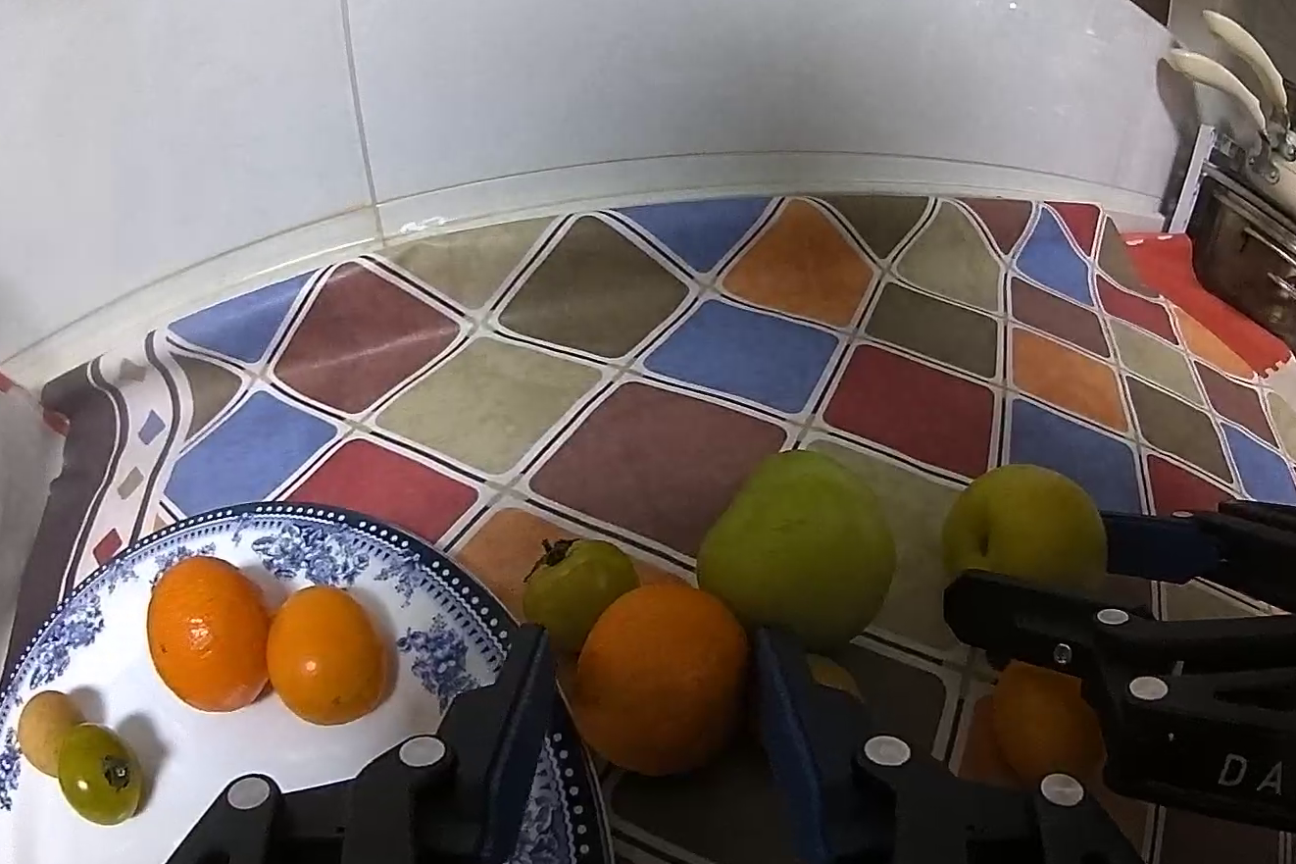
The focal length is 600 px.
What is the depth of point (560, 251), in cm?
25.5
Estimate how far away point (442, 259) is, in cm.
24.3
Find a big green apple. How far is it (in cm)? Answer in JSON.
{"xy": [798, 546], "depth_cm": 12.8}
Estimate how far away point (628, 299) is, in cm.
27.3
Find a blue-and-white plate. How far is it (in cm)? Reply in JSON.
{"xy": [318, 522], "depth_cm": 16.8}
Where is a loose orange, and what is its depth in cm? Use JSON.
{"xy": [661, 703], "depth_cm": 10.9}
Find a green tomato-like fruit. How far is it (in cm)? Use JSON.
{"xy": [577, 590], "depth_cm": 14.1}
